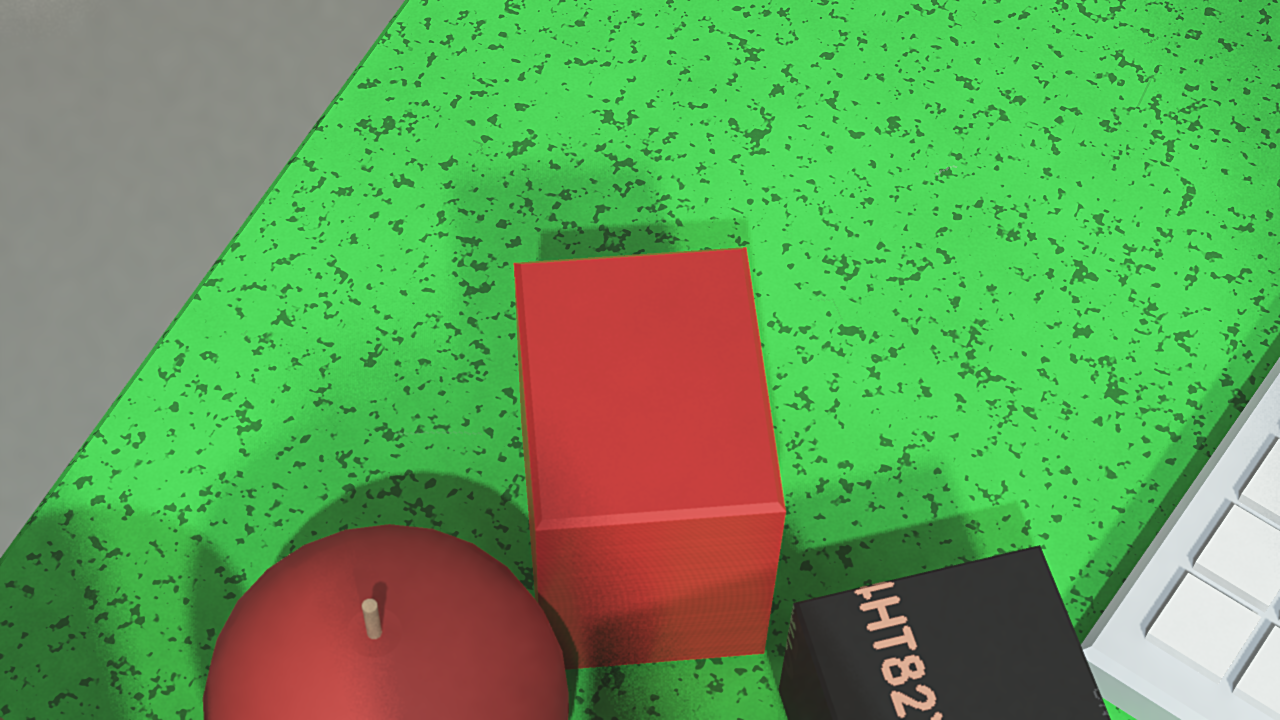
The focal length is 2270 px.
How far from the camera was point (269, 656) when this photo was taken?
1.269 feet

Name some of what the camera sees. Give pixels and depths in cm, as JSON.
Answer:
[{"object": "block", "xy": [648, 455], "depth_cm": 40.4}]

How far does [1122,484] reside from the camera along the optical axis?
0.473 m

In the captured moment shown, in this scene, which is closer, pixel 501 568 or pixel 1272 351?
pixel 501 568

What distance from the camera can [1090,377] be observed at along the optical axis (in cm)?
48.7

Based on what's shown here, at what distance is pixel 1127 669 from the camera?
43.5 centimetres

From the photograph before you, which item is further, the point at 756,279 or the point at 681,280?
the point at 756,279

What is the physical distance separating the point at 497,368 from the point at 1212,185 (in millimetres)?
168

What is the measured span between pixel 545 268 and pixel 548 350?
18 millimetres

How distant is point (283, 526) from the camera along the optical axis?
1.521 feet

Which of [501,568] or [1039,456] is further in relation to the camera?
[1039,456]

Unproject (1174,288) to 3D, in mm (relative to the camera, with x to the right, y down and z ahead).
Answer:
(118, -16, 500)

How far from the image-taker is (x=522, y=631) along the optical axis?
1.300ft

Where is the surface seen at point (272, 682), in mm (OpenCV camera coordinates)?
(-62, 55, 384)

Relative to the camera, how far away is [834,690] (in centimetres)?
40.3

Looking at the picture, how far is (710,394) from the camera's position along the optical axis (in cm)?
41.1

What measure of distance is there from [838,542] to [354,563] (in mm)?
114

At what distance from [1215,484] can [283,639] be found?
19.1 centimetres
